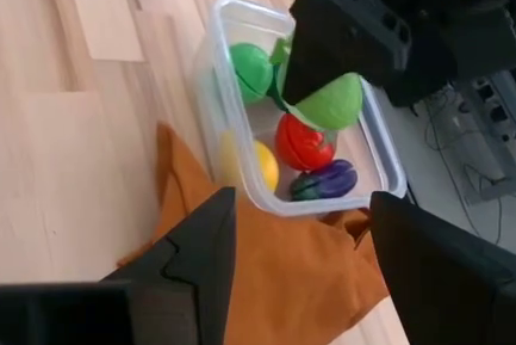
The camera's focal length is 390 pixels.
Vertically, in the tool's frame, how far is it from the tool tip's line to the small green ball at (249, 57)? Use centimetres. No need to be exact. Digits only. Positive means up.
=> +1
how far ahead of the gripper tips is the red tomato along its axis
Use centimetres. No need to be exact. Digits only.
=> 20
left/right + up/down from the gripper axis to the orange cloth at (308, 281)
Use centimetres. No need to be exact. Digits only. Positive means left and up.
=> -2, -11
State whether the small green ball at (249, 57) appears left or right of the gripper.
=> left
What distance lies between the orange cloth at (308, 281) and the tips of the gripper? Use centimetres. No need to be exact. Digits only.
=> 14
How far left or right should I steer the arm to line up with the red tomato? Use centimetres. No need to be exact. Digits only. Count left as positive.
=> -2
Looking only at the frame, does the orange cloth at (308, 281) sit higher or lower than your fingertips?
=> lower
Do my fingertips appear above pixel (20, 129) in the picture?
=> no
